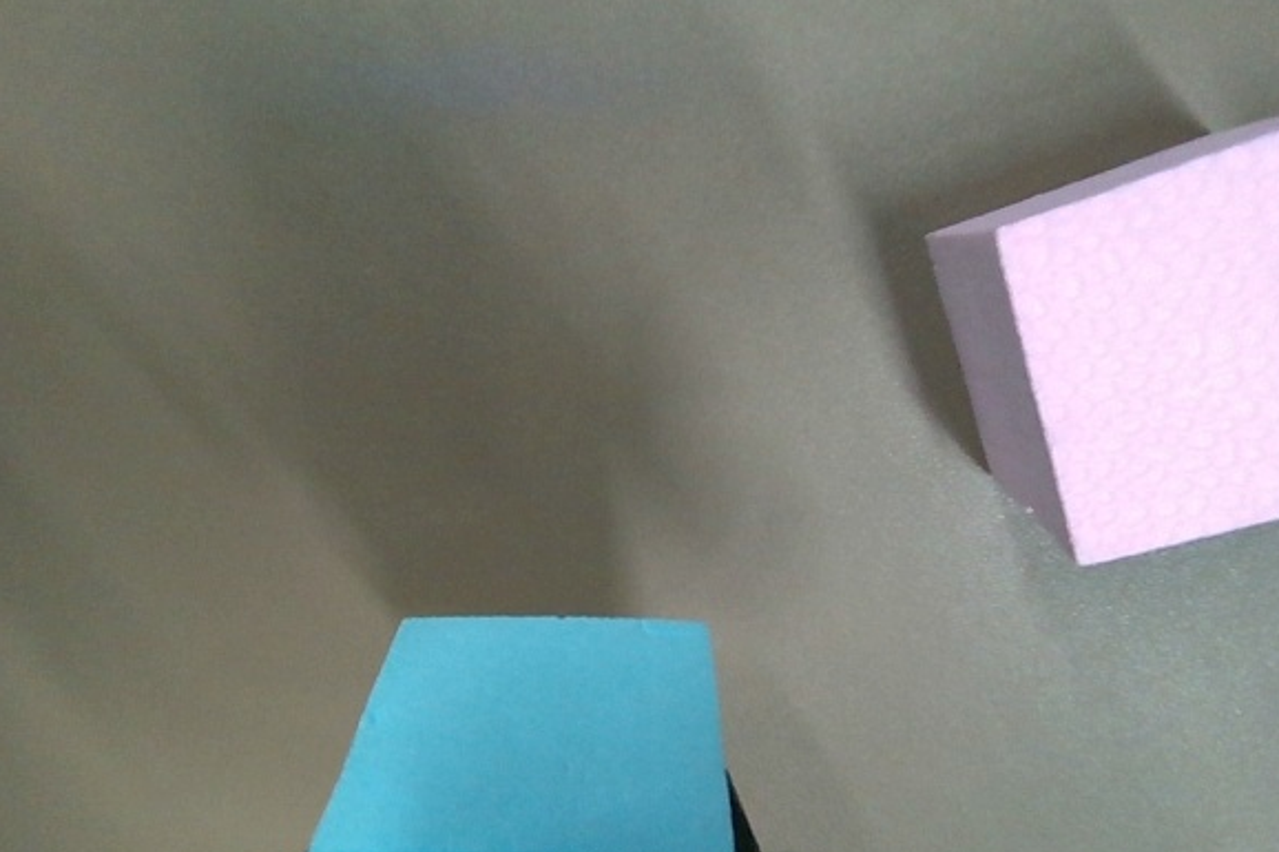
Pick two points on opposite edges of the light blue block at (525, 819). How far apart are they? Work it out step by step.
Real span ≈ 5.6 cm
Opposite edges: (321, 819), (729, 819)
Apparent span = 729 − 321 = 408 px
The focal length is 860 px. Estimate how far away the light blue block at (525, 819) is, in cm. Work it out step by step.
Distance from the camera = focal length × real span ÷ apparent span = 860 × 5.6 ÷ 408 = 11.8 cm
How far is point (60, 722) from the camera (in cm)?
28.5
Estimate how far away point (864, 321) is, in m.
0.200
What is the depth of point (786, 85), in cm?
18.9
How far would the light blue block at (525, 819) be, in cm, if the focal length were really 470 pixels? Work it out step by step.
Distance from the camera = focal length × real span ÷ apparent span = 470 × 5.6 ÷ 408 = 6.5 cm
